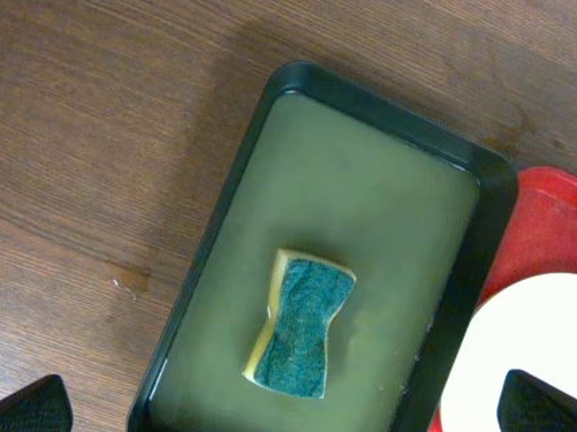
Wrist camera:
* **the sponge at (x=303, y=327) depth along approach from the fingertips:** 16.5 cm.
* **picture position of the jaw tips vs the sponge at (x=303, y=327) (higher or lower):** Lower.
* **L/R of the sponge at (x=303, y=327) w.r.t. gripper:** Right.
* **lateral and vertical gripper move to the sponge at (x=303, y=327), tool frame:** 1.1 cm right / 10.6 cm down.
